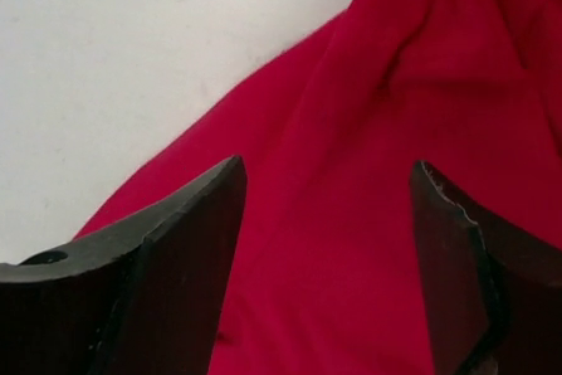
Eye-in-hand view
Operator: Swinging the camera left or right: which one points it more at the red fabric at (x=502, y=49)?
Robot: Right.
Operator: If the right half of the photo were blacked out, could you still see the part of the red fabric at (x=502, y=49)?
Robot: No.
